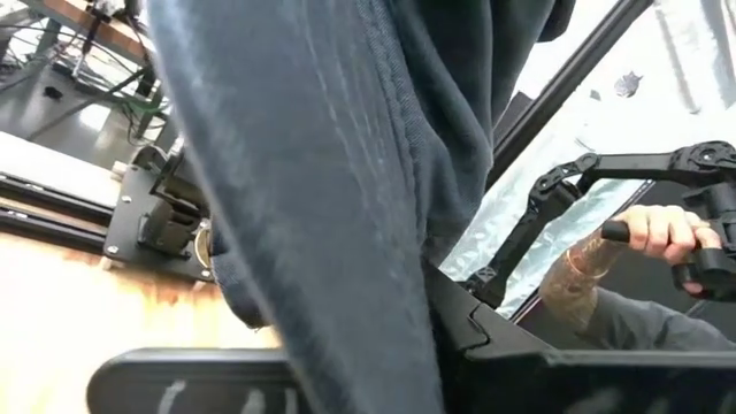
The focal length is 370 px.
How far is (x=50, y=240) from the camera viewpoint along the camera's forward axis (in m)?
0.40

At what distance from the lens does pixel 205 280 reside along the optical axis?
0.48 m

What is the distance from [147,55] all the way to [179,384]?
4.932 ft

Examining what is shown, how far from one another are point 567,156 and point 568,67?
2024 mm

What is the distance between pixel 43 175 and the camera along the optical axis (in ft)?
1.49

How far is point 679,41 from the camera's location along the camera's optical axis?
2.94 meters

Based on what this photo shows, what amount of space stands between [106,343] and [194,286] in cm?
13.5

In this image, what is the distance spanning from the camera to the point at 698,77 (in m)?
2.95

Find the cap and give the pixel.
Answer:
[322,197]

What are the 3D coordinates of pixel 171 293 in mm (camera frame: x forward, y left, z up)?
(451, 242, -102)

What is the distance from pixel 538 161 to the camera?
2426 mm

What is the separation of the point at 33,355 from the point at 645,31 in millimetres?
4040

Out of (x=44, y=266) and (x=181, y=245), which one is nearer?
(x=44, y=266)

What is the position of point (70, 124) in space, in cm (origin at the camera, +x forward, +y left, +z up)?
(195.4, 159.1, 45.4)

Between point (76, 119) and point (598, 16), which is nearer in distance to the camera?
point (598, 16)

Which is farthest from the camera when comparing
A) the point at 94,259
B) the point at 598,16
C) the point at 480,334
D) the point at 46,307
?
the point at 598,16

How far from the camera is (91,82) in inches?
85.53

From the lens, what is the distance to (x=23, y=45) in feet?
6.17
